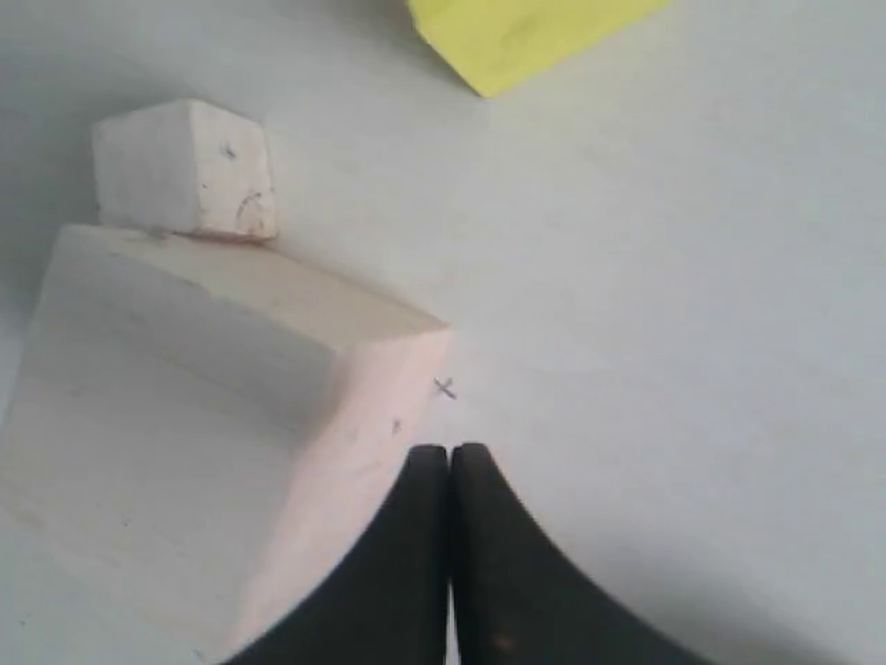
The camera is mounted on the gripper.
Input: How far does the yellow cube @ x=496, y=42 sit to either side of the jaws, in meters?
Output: 0.012 m right.
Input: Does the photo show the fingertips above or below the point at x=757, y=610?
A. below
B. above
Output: B. above
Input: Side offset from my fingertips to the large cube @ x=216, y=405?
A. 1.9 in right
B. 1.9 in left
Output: B. 1.9 in left
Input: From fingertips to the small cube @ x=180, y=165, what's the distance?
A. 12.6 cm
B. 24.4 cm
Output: A. 12.6 cm
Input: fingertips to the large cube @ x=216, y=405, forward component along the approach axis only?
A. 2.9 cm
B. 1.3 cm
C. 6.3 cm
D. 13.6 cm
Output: A. 2.9 cm
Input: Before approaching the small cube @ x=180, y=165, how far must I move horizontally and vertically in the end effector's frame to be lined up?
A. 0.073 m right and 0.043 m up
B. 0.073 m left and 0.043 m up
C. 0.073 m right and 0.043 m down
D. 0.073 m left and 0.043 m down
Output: B. 0.073 m left and 0.043 m up
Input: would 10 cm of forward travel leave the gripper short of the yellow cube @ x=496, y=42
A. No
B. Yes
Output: A. No
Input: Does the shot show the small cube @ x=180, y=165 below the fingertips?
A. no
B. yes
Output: A. no
